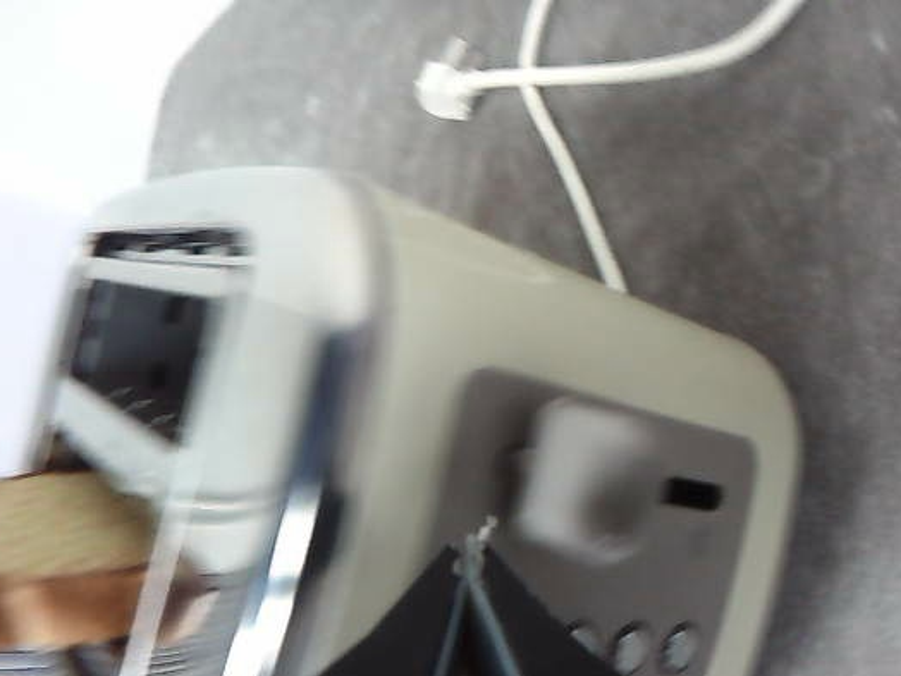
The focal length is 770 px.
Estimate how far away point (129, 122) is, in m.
1.019
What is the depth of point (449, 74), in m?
0.443
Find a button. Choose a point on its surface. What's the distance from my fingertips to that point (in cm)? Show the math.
Where the fingertips would meet: pixel (480, 559), depth: about 13.4 cm
Button: pixel (683, 640), depth: about 20.9 cm
Forward = object depth - fingertip depth = 20.9 - 13.4 = 7.5 cm
Right of the fingertips: about 5.4 cm
Down from the fingertips: about 3.6 cm
Total distance = sqrt(forward^2 + right^2 + down^2) = sqrt(7.5^2 + 5.4^2 + 3.6^2) = 9.9 cm
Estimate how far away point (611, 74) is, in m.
0.353
